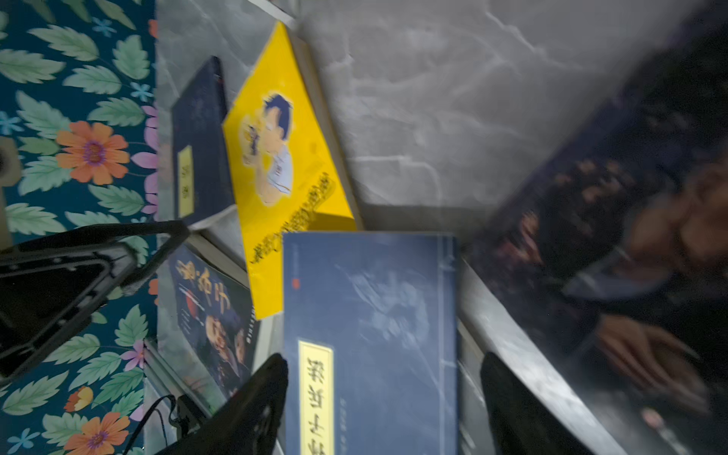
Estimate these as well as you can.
- If a banner gradually covered the image from the top down, which of the yellow book at pixel (x=292, y=188) or the navy book at pixel (x=370, y=323) would be hidden first?
= the yellow book
- If y increases upward from the bottom of the image, is the y of the yellow book at pixel (x=292, y=188) minus the y of the navy book at pixel (x=370, y=323) positive or negative?
= positive
